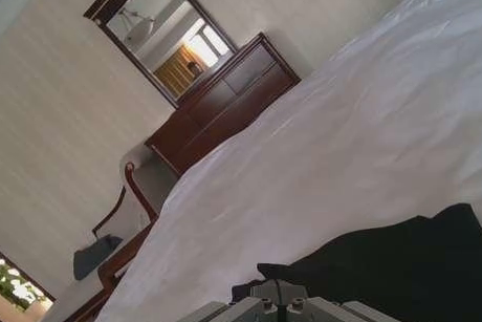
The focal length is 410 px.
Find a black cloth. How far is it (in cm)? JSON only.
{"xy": [87, 258], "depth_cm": 356.7}
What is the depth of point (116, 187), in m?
3.66
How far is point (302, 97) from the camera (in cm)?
106.0
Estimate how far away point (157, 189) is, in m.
3.08
